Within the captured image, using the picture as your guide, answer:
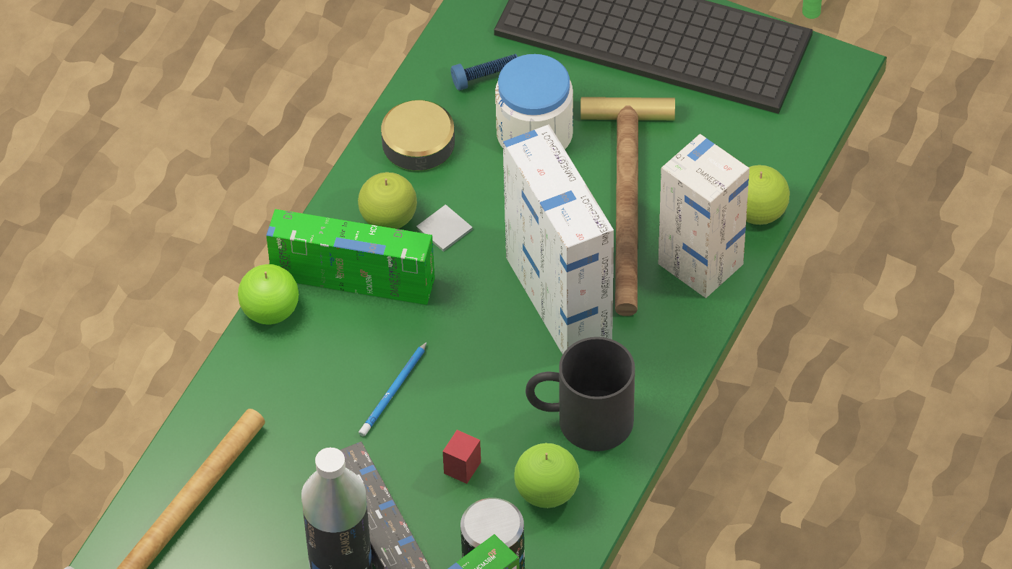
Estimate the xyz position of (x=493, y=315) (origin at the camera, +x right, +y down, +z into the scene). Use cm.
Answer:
(-1.4, 3.5, 390.7)

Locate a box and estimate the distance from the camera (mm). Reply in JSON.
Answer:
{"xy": [353, 256], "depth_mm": 3873}

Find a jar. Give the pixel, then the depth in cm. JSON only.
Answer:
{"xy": [534, 98], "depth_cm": 396.6}

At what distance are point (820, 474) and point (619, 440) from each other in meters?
1.007

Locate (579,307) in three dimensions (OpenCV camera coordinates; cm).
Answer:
(8.0, 2.6, 379.4)

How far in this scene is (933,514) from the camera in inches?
185.30

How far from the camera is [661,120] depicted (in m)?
4.071

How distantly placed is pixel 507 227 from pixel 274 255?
264 mm

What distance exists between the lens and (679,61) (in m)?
4.103

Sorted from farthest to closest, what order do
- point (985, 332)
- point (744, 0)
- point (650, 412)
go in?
point (744, 0)
point (985, 332)
point (650, 412)

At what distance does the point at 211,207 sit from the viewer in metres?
5.040

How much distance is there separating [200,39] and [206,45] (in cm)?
1.5

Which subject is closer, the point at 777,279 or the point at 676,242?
the point at 676,242

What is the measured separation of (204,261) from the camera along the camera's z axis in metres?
4.983

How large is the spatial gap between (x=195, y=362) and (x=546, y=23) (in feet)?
3.198

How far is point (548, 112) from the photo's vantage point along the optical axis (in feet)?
13.022

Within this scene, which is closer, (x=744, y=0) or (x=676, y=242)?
(x=676, y=242)

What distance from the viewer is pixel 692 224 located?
12.574 ft

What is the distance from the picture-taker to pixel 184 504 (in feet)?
12.255
